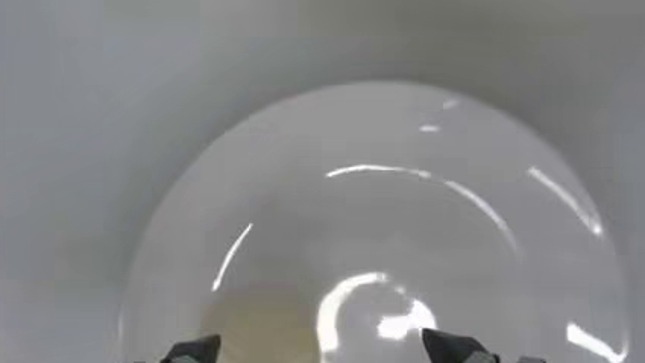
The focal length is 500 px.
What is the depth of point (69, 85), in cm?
30.4
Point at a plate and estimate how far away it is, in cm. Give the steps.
Position in the image: (380, 216)
Endpoints: (172, 188), (627, 334)
Apparent span = √((627 − 172)² + (334 − 188)²) = 478 px
Real span ≈ 30.0 cm
Depth = focal length × real span / apparent span = 500 × 30.0 / 478 = 31.4 cm
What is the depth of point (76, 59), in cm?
30.4
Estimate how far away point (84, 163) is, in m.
0.31
